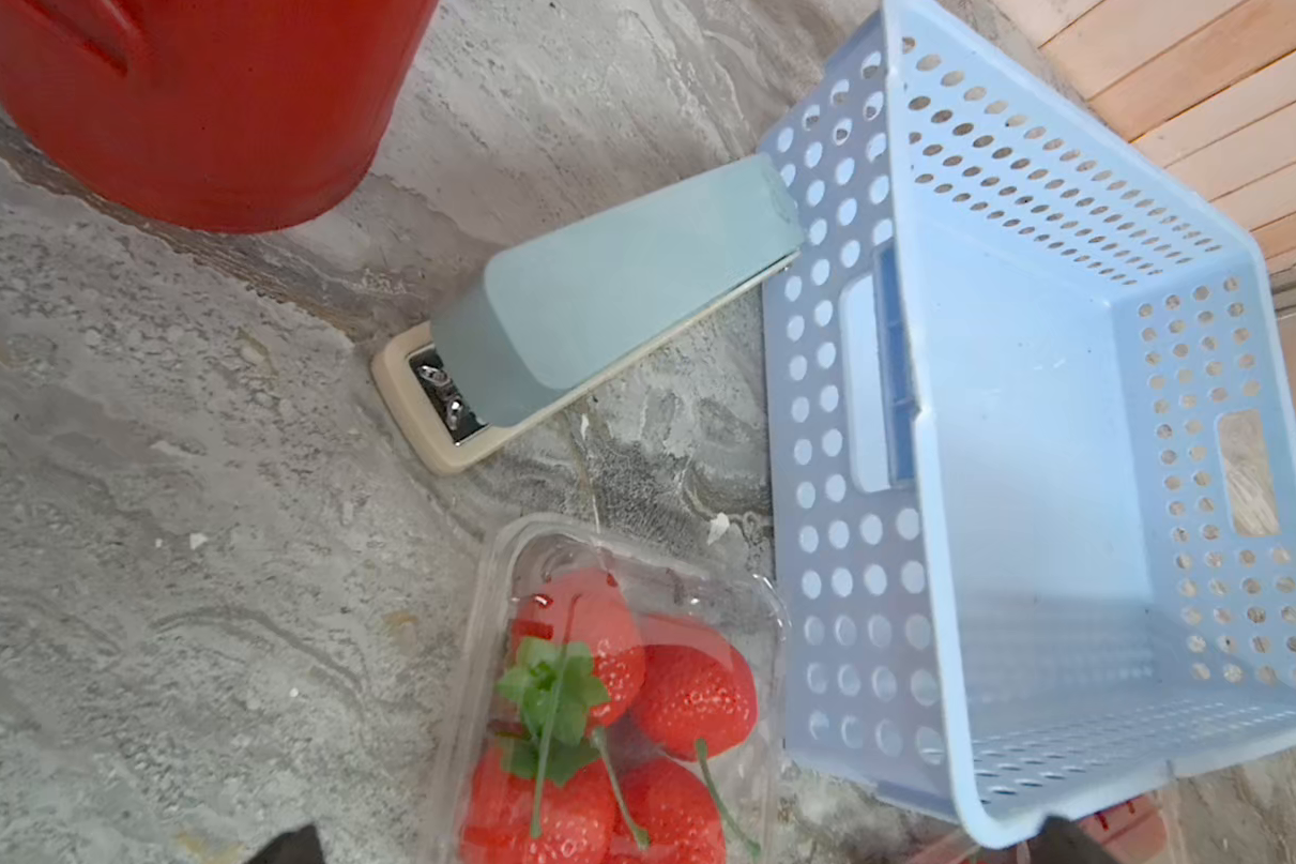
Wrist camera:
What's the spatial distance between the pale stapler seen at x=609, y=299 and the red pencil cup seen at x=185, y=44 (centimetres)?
I'd say 9.2 cm.
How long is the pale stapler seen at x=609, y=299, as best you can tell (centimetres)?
14.1 cm end to end.
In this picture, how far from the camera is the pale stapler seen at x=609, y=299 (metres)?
Its depth is about 0.177 m.
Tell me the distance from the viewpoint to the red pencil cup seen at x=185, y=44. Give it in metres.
Its depth is about 0.123 m.
